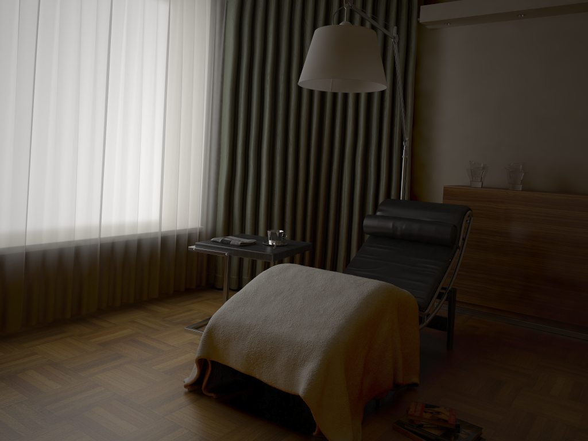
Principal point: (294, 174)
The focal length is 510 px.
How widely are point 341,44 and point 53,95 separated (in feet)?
5.38

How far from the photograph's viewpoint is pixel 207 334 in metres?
2.10

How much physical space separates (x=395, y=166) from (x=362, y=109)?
525mm

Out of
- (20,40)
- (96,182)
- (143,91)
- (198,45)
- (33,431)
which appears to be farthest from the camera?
(198,45)

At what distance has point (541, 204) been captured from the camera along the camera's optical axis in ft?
10.9

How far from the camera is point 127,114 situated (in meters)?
3.20

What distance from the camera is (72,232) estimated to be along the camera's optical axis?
293 cm

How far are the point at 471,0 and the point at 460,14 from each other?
0.40 feet

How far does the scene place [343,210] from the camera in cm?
406

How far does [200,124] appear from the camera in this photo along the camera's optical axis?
372cm

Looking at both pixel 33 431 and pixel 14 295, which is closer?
pixel 33 431

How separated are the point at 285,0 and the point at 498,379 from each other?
9.53 ft

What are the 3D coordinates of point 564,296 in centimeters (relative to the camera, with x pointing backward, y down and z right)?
(-322, 77, 172)

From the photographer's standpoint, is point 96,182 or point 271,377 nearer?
point 271,377

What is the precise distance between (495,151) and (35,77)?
125 inches

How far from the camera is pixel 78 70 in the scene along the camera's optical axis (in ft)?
9.52

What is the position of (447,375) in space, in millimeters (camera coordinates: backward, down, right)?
(-2514, 993, 758)

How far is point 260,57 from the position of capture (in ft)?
12.6

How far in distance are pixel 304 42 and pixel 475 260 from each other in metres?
2.05

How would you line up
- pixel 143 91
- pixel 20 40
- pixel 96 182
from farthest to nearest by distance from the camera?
pixel 143 91 > pixel 96 182 > pixel 20 40

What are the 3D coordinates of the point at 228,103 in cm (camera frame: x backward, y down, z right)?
(-381, -54, -49)

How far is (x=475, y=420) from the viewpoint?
2078 millimetres
